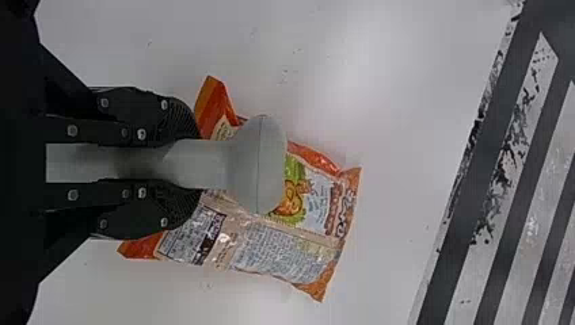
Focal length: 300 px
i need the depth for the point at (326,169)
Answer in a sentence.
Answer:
The camera is 33.7 cm from the point at (326,169).
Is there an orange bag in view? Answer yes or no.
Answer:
yes
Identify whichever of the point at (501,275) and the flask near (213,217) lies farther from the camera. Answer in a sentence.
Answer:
I don't see any flask in this image.
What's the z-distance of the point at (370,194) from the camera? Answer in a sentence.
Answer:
That's 43.0 cm.
